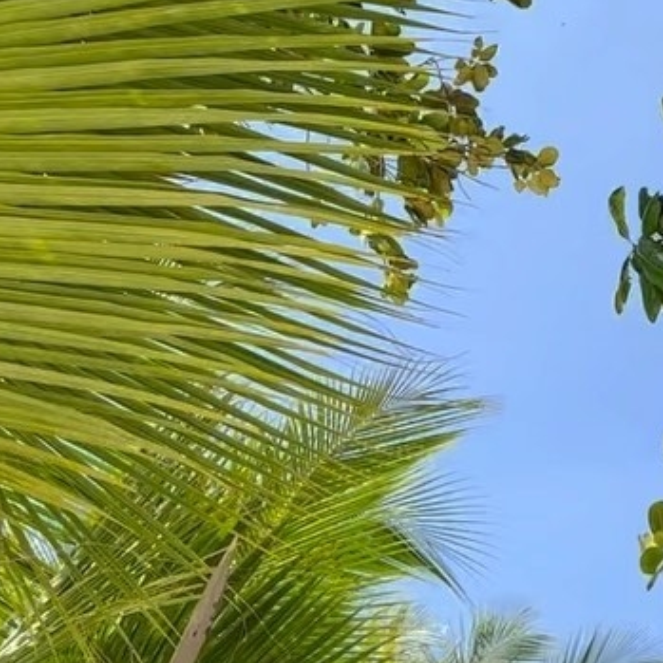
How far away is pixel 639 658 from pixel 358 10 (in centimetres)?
522

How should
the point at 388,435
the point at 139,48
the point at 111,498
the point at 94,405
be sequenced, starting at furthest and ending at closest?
the point at 388,435 > the point at 111,498 > the point at 94,405 > the point at 139,48

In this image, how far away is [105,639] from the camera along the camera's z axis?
1.94 metres

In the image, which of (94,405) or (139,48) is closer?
(139,48)

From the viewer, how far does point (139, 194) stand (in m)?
0.75

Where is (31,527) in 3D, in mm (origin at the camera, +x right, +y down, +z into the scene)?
(-253, 165, 1160)

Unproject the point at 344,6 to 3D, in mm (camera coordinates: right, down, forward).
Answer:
(10, -243, 1025)

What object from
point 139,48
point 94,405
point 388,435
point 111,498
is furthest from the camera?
point 388,435

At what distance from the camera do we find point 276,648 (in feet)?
6.78

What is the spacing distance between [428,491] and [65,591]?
158 cm

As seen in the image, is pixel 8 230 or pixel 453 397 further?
pixel 453 397

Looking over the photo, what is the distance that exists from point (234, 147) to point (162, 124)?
0.14 feet

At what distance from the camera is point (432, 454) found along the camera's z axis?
2650mm

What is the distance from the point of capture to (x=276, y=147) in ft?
2.51

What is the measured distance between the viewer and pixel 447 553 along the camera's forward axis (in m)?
3.24

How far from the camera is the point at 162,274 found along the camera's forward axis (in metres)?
0.79

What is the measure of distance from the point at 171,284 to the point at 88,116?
12 cm

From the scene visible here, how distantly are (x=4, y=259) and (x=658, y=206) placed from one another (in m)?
0.63

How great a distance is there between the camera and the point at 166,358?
2.72ft

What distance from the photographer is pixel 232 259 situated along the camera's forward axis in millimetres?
796

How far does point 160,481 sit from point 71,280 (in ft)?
0.98

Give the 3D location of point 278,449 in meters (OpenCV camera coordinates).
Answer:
(-0.04, 0.09, 1.02)

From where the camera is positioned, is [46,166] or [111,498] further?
[111,498]
